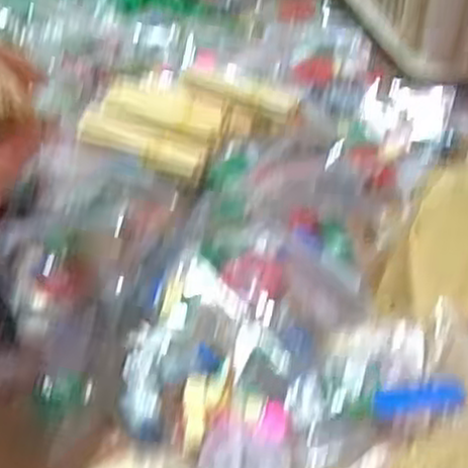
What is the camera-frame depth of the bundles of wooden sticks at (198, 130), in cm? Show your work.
Edge pixels: (77, 134), (298, 99)
Real span across the view ≈ 14.4 cm
Apparent span = √((298 - 77)² + (134 - 99)²) = 224 px
Focal length ≈ 790 px
Distance = focal length × real span / apparent span = 790 × 14.4 / 224 = 50.8 cm
